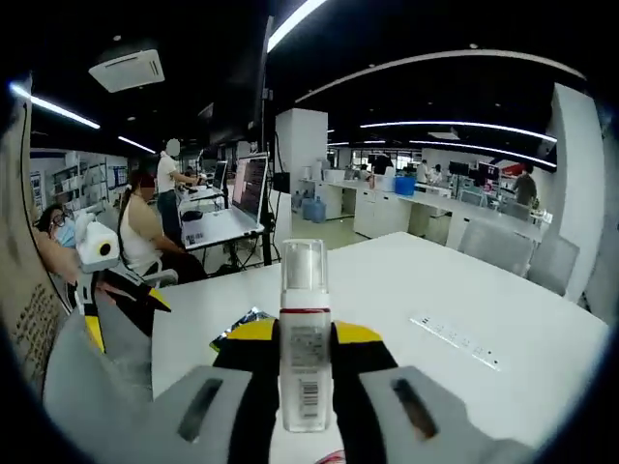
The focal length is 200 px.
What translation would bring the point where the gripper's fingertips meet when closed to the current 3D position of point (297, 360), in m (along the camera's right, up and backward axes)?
(-0.017, -0.013, 0.035)

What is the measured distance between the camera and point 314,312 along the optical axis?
0.329ft

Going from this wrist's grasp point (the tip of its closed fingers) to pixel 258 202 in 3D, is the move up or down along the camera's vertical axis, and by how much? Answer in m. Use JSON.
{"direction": "up", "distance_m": 0.147}

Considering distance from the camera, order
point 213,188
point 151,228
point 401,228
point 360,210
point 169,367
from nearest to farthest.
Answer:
point 169,367
point 151,228
point 213,188
point 401,228
point 360,210

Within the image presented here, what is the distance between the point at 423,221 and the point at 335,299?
303.1 centimetres

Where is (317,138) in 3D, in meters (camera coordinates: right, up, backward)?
(0.233, 2.170, -4.406)

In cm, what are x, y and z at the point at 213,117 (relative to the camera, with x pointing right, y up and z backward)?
(-44.9, 54.2, -78.0)

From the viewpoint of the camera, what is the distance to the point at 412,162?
4750mm

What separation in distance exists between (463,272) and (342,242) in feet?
7.354

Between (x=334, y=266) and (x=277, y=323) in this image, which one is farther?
(x=334, y=266)

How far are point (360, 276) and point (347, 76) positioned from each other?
340.0 centimetres

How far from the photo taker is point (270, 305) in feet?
1.587

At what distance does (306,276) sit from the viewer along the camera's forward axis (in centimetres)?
10.7

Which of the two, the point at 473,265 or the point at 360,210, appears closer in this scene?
the point at 473,265

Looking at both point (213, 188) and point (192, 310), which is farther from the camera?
point (213, 188)

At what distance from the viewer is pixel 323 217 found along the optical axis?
376.1 cm

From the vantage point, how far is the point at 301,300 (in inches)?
4.01

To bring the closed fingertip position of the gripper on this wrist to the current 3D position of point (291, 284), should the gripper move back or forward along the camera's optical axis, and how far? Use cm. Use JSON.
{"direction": "back", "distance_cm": 2.3}

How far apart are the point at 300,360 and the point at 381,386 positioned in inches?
2.19

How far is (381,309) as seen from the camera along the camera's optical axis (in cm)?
46.3

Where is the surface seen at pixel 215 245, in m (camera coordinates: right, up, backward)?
(-0.279, -0.041, -0.568)

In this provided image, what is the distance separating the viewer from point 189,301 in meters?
0.466

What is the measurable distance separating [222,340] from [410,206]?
2.837 meters

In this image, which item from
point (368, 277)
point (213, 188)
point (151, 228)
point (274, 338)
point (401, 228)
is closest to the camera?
point (274, 338)

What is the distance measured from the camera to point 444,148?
170.21 inches

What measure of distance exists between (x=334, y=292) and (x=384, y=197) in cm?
234.8

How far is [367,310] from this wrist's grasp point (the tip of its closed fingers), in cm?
39.1
